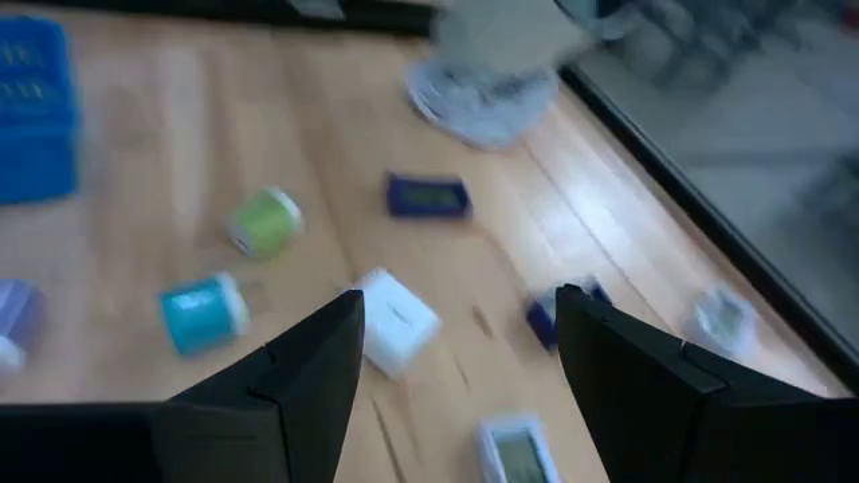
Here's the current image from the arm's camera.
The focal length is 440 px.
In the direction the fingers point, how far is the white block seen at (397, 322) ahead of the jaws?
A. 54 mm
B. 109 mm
B. 109 mm
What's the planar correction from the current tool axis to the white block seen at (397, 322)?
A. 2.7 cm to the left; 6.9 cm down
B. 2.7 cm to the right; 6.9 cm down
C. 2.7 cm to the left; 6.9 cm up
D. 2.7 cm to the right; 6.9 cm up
A. 2.7 cm to the left; 6.9 cm down
